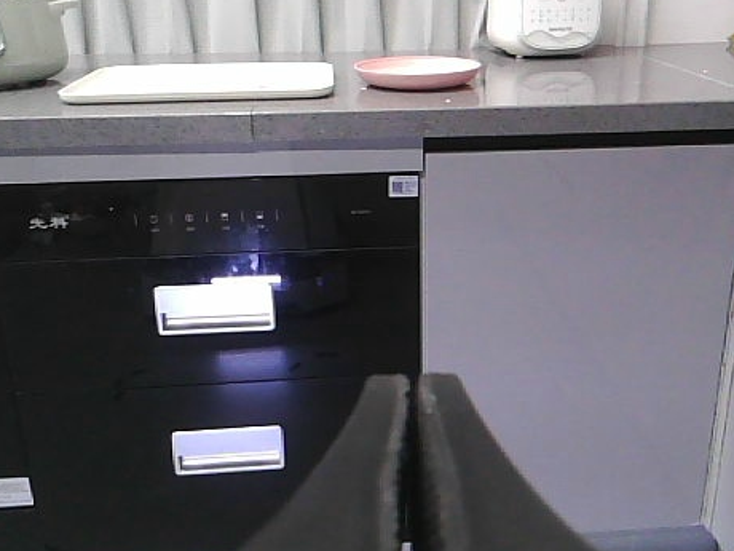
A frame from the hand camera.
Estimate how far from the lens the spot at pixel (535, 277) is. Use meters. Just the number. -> 1.142
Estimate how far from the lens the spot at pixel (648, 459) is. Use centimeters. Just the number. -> 128.0
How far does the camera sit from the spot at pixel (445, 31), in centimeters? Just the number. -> 161.2
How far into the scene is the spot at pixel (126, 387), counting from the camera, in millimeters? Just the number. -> 1205
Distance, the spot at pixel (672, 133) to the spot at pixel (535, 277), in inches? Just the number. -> 10.9
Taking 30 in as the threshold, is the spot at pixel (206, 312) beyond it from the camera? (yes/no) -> Yes
